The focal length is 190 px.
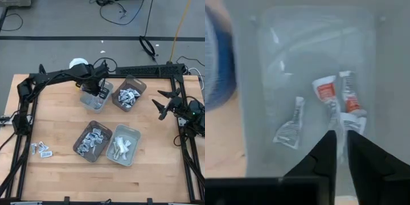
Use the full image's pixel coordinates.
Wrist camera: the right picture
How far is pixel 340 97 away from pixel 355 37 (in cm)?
6.3

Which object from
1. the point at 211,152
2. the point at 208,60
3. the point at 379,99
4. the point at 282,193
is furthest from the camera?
the point at 211,152

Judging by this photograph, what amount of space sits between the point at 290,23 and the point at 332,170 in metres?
0.160

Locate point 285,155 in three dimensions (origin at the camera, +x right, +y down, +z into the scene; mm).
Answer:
(-24, 59, 207)

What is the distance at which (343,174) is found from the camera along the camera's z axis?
0.670ft

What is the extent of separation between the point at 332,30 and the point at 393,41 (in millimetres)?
62

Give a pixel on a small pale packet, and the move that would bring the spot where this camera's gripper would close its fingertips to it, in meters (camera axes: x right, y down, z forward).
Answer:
(339, 121), offset (0.016, 0.000, 0.089)

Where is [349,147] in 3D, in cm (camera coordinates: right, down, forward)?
(2.2, 2.3, 9.4)

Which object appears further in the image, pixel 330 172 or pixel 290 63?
pixel 290 63

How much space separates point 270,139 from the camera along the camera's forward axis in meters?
0.204

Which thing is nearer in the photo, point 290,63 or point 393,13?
point 393,13

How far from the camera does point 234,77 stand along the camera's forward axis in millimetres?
163

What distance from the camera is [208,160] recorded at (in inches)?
8.31

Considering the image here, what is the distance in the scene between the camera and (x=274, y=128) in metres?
0.203

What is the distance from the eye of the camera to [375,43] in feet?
0.615

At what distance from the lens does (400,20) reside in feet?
0.489

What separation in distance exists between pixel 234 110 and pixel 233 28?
86mm

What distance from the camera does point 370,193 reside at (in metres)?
0.065
